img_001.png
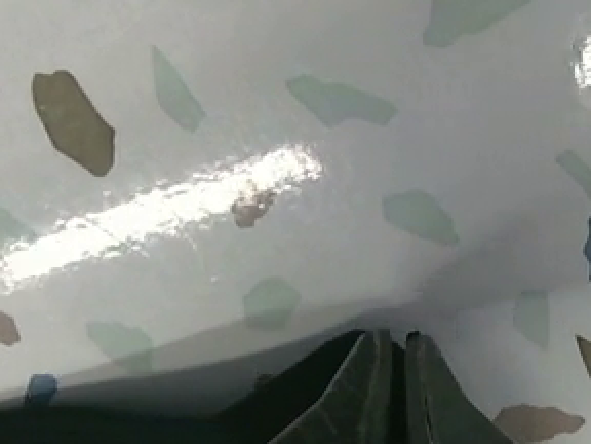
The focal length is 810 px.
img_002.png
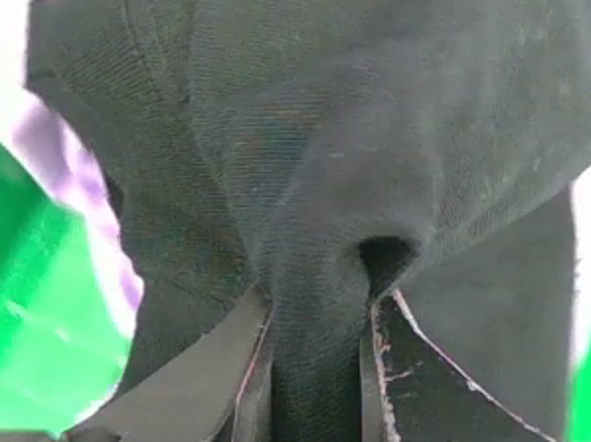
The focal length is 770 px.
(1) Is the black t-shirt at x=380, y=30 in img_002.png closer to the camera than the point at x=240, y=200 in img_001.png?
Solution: Yes.
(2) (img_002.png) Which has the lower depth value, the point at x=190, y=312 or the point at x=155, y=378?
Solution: point at x=155, y=378
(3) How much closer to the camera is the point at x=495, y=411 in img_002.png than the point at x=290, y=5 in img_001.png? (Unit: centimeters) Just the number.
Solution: 5
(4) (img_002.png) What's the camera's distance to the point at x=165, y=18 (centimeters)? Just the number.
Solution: 14
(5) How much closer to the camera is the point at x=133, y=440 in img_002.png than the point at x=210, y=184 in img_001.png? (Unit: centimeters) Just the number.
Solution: 8
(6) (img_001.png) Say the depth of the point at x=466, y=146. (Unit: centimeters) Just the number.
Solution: 14
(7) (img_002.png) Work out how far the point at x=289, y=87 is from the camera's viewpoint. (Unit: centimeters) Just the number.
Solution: 13
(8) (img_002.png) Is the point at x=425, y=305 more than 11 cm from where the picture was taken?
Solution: Yes.
